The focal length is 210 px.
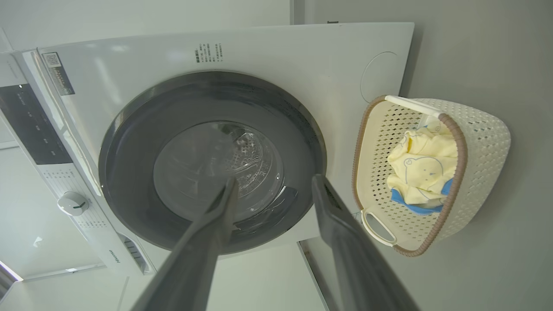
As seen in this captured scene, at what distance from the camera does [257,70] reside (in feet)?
1.296

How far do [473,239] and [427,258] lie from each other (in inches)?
6.01

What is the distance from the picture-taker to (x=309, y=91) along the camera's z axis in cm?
44.3

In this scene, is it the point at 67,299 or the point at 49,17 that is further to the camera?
the point at 67,299

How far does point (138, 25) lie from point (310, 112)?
0.809m

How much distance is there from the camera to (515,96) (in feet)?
1.036

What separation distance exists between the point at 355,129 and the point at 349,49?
18.3 cm

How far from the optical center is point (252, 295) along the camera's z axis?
44.91 inches

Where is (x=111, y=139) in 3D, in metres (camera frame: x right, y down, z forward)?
(-0.273, -0.026, 0.351)

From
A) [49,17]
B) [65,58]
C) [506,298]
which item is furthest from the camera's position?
[49,17]

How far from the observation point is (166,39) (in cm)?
33.9

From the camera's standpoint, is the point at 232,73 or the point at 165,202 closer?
the point at 232,73

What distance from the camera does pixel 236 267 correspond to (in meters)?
1.278

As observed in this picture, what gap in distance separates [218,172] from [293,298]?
95.8cm

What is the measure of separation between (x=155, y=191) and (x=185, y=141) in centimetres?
13.4

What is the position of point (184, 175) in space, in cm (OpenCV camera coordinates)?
(-21.1, 4.6, 49.7)

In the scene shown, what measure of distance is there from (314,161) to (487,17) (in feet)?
1.272

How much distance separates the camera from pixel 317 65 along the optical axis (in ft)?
1.380

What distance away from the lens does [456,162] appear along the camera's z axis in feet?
1.115

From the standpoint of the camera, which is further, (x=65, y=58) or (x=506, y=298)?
(x=506, y=298)

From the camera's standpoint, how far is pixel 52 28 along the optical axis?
733 millimetres

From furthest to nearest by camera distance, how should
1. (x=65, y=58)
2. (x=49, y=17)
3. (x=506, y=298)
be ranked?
(x=49, y=17) > (x=506, y=298) > (x=65, y=58)

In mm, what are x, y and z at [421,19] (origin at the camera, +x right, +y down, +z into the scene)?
(311, -293, 450)
